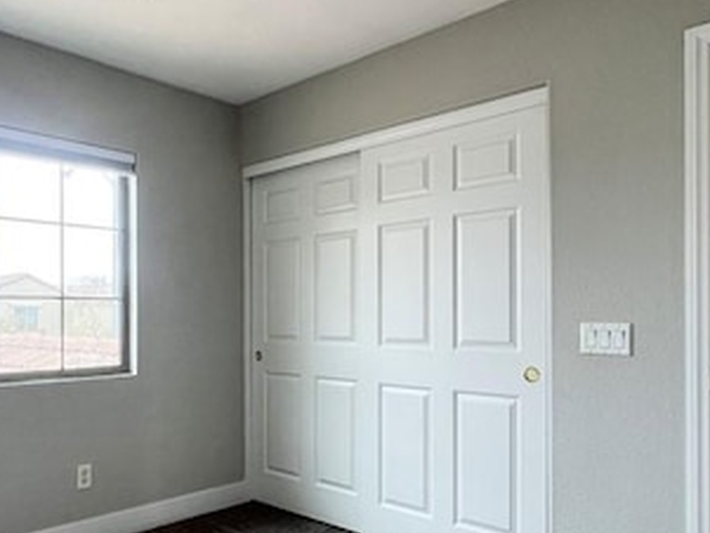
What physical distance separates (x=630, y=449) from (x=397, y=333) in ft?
3.84

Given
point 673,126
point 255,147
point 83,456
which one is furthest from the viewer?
point 255,147

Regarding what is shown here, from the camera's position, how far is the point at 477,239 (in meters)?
3.05

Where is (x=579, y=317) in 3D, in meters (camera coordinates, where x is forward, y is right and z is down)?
(2.70, 0.87, 0.22)

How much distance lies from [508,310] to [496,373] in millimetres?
293

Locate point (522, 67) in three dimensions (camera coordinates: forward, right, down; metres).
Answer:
(2.93, 0.67, -0.83)

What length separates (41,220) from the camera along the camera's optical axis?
3050 mm

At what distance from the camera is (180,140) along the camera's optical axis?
3704mm

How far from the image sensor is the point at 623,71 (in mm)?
2681

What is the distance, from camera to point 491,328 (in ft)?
9.78

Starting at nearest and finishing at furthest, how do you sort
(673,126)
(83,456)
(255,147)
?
(673,126), (83,456), (255,147)

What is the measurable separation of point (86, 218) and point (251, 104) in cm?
134

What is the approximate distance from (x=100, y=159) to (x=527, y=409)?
2.47m

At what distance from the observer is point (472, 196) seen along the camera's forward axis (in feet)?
10.1

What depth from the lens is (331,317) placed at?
11.9 feet

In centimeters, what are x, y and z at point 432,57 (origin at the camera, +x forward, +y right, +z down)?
(321, 33, -98)

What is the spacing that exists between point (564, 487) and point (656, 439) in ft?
1.32

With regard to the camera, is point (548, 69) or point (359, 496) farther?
point (359, 496)

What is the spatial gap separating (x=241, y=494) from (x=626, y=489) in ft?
7.49

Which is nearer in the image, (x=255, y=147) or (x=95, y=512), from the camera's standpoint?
(x=95, y=512)

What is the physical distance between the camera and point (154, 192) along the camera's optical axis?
3.52 m

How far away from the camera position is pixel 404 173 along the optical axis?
331 centimetres
